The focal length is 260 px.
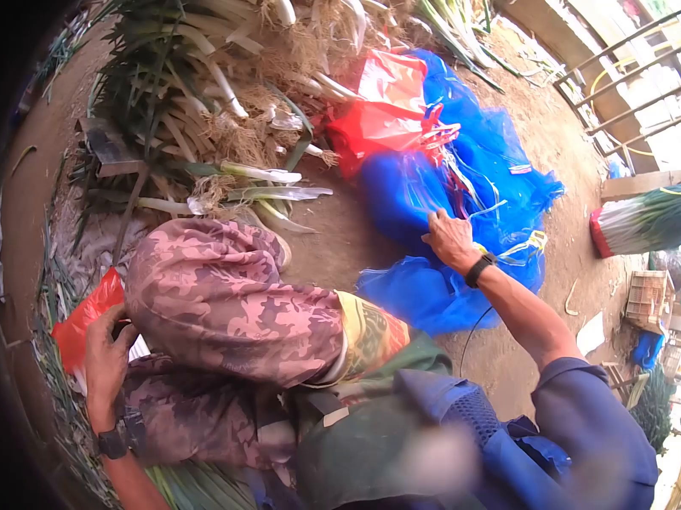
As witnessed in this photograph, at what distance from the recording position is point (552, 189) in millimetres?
717

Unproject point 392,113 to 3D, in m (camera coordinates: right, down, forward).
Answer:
(0.126, -0.383, 0.621)

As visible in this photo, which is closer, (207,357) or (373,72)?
(207,357)

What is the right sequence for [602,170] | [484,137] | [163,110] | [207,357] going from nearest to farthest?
[207,357], [163,110], [484,137], [602,170]

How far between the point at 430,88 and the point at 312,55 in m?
0.427

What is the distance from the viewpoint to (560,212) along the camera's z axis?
32.45 inches

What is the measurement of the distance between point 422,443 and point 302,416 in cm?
22.4

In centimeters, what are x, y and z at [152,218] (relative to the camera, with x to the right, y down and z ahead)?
(-64.1, -12.3, 70.4)

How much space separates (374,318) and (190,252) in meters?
0.268

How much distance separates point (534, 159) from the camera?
79.5 cm

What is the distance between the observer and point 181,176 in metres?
0.661

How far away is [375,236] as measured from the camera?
2.400 feet

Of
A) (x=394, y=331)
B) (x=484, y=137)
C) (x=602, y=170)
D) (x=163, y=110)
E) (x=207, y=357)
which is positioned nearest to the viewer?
(x=207, y=357)

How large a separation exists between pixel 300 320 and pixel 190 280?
5.34 inches

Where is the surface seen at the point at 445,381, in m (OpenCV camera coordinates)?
(0.116, 0.147, 0.258)

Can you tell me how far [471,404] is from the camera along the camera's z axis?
0.697 ft

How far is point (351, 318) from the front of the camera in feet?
1.144

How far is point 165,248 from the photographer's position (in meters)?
0.220

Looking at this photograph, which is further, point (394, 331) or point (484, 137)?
point (484, 137)

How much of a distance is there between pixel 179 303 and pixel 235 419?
0.270 metres

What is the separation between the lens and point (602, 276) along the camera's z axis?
2.944 ft

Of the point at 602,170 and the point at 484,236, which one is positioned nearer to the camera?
the point at 484,236

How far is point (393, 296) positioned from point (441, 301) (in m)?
0.121
